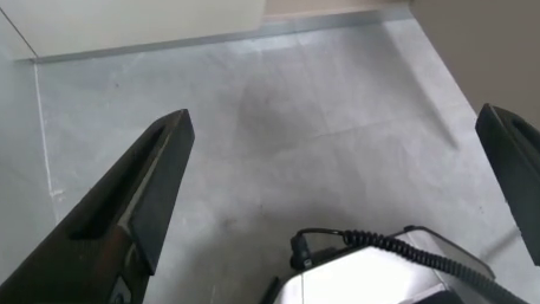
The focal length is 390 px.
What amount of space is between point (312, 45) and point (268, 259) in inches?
19.22

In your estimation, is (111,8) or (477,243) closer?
(111,8)

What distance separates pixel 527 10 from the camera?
23.56 inches

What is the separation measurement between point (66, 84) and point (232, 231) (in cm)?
41.5

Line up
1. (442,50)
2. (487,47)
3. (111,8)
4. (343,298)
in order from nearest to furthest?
(343,298), (111,8), (487,47), (442,50)

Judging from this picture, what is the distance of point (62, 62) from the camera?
765mm

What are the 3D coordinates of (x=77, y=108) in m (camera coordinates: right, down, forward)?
(-0.356, -0.082, 0.749)

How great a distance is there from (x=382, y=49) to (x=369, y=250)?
0.58 metres

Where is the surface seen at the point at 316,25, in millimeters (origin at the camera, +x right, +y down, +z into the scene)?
(104, -284, 849)

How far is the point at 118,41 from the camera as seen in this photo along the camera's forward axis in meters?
0.67

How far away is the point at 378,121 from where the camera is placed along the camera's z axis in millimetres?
877

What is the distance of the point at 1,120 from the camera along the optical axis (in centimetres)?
59.1

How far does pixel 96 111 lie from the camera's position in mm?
756

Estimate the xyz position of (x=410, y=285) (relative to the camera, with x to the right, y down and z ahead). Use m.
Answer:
(0.200, 0.189, 0.536)

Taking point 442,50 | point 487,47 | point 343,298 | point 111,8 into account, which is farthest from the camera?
point 442,50

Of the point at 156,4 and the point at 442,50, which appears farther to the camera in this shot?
the point at 442,50

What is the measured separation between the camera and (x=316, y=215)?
0.80 metres

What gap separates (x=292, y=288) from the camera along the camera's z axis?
0.49 metres

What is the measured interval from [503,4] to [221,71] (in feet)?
1.84

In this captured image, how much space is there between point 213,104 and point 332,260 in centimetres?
43.4

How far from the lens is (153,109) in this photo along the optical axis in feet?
2.55

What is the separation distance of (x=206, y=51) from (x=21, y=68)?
12.89 inches
